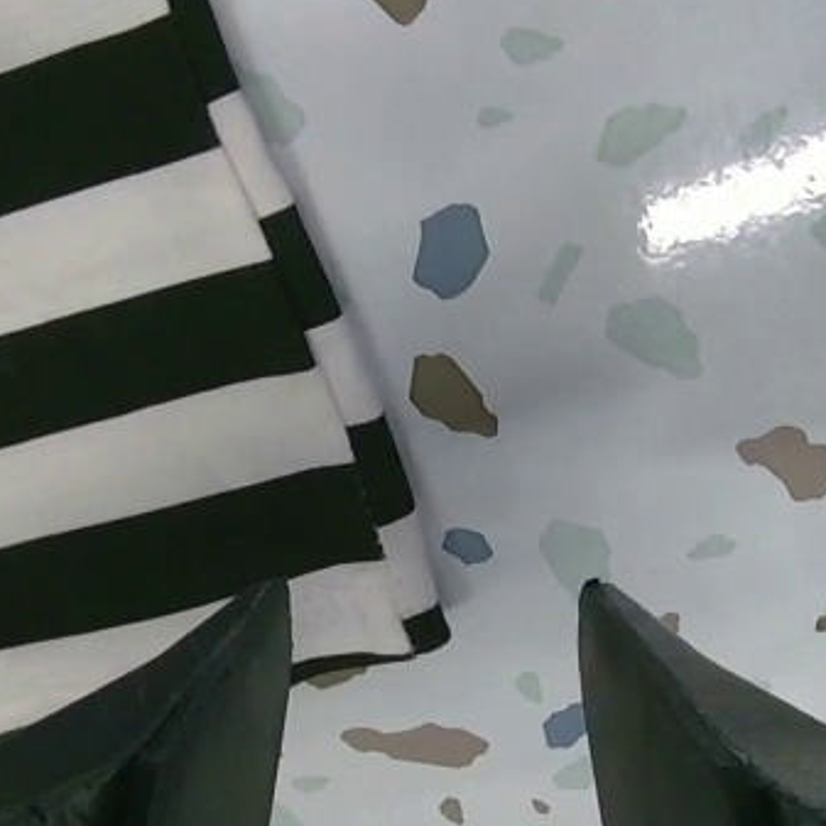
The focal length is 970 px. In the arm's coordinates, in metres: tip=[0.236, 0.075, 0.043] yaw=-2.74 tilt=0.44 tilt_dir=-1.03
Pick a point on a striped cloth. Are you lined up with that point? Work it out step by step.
Striped cloth: at (6, 388)
Where the gripper would land: (446, 504)
Gap right in the picture ≈ -0.079 m
Gap up in the picture ≈ 0.023 m
Picture right, in the arm's axes = (cos(yaw), sin(yaw)) = (cos(-2.74), sin(-2.74)) = (-0.920, -0.391)
Picture up, in the arm's axes = (-sin(yaw), cos(yaw)) = (0.391, -0.920)
Move = gap right × picture right + gap up × picture up = -0.079 × (-0.920, -0.391) + 0.023 × (0.391, -0.920) = (0.082, 0.010) m
New position = tip + move = (0.236, 0.075) + (0.082, 0.010) = (0.318, 0.085) m
Length of the move = √(0.082² + 0.010²) = 0.083 m
Lined up (within 0.02 m)? 0.083 ≥ 0.02, so no
